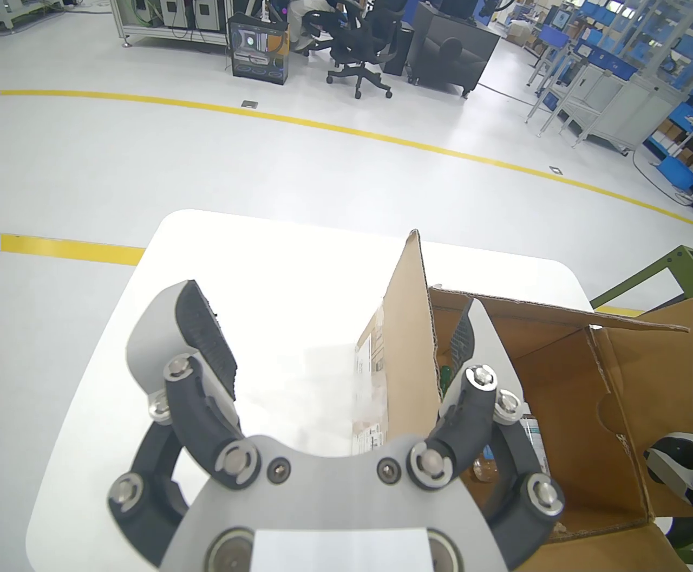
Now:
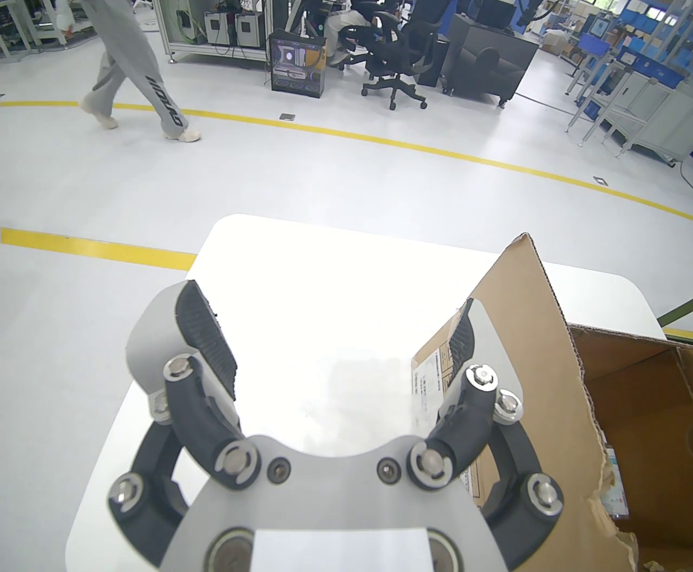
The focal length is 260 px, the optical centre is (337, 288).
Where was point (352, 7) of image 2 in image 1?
out of view
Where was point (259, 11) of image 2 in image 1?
out of view
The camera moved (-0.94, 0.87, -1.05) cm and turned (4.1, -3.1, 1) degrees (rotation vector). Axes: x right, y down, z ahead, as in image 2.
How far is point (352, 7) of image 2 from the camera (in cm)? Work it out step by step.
Same point in image 1: out of view, so can't triangulate
Depth ≈ 228.7 cm
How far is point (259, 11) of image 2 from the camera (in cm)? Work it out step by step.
Same point in image 1: out of view, so can't triangulate
Depth ≈ 225.8 cm
